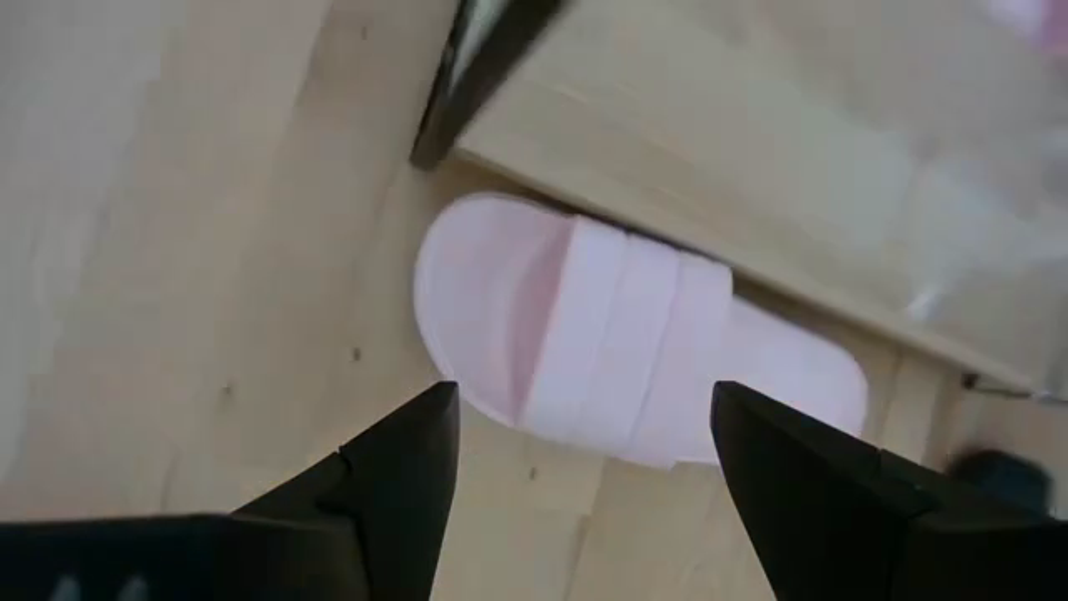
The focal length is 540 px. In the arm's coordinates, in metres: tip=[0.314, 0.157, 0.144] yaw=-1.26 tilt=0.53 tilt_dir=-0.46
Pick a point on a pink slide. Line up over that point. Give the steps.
Pink slide: at (588, 326)
Spot straight below the gripper: (449, 357)
Gap right in the picture ≈ 0.050 m
Gap up in the picture ≈ 0.014 m
Picture right, in the arm's axes = (cos(yaw), sin(yaw)) = (cos(-1.26), sin(-1.26)) = (0.306, -0.952)
Picture up, in the arm's axes = (-sin(yaw), cos(yaw)) = (0.952, 0.306)
Move = gap right × picture right + gap up × picture up = 0.050 × (0.306, -0.952) + 0.014 × (0.952, 0.306) = (0.029, -0.043) m
Target = tip + move = (0.314, 0.157) + (0.029, -0.043) = (0.343, 0.114) m
Distance to move = √(0.029² + (-0.043)²) = 0.052 m
Already lined up (within 0.02 m)? 0.052 ≥ 0.02, so no
